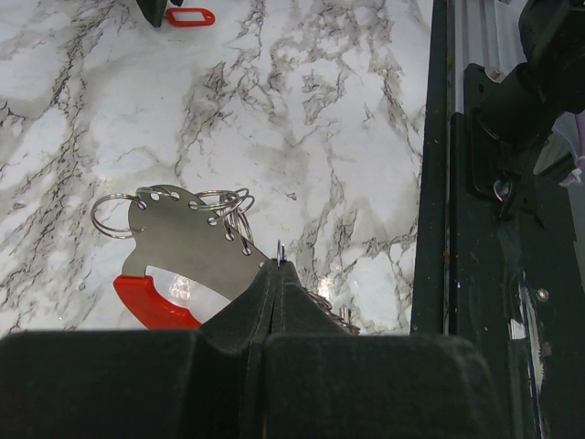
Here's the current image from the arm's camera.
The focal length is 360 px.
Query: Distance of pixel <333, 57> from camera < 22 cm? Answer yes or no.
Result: No.
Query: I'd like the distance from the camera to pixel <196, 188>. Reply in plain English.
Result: Its depth is about 26.4 cm.
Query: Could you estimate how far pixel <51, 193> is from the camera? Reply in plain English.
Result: Close to 23.5 cm.
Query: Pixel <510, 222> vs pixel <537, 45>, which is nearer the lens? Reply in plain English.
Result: The nearer one is pixel <537, 45>.
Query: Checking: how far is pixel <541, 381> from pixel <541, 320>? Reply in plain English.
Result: My estimate is 4.9 cm.
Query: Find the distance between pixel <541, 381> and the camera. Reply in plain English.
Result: 25.8 cm or so.
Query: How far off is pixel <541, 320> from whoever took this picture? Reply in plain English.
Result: Roughly 28.3 cm from the viewpoint.
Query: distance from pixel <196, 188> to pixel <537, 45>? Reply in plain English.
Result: It comes to 29.2 cm.
